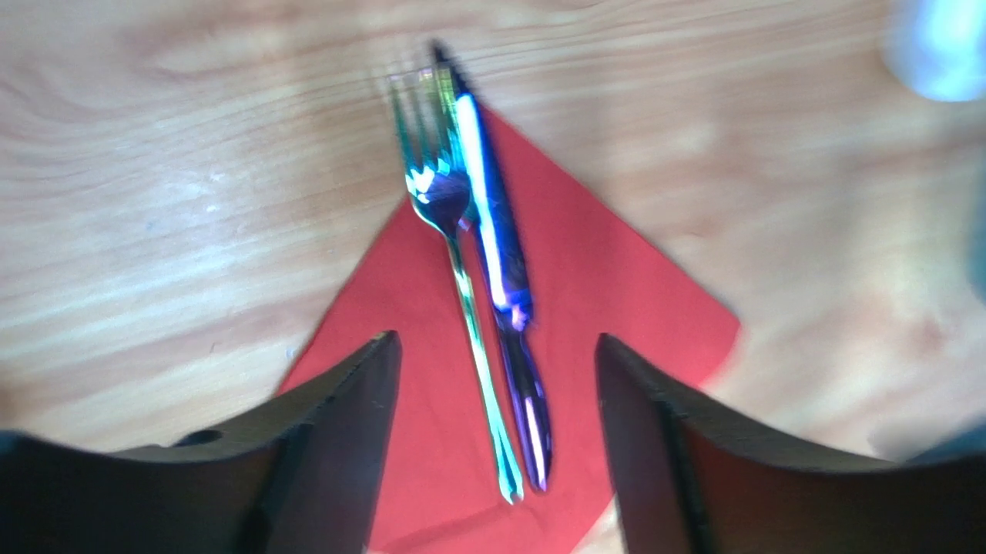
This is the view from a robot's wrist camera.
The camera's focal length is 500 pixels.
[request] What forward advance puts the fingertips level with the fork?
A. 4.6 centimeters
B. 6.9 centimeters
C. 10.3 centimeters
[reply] B
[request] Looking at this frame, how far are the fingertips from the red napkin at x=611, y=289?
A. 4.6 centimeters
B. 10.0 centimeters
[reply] B
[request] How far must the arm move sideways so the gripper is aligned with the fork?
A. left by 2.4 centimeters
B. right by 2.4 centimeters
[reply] A
